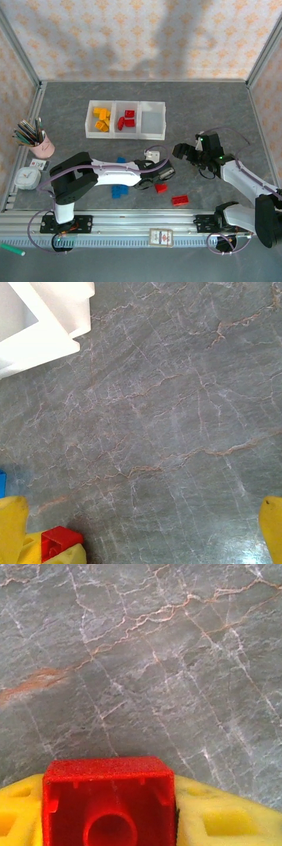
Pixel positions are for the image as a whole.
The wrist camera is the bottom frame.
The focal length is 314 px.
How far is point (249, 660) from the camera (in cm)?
10.5
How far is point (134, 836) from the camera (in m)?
0.07
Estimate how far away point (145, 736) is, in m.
0.10
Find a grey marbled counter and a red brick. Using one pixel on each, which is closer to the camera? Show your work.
Grey marbled counter: pixel (122, 628), depth ≈ 10.0 cm
Red brick: pixel (108, 808), depth ≈ 7.3 cm
Comparison: 7.3 < 10.0
Closer to the camera: red brick
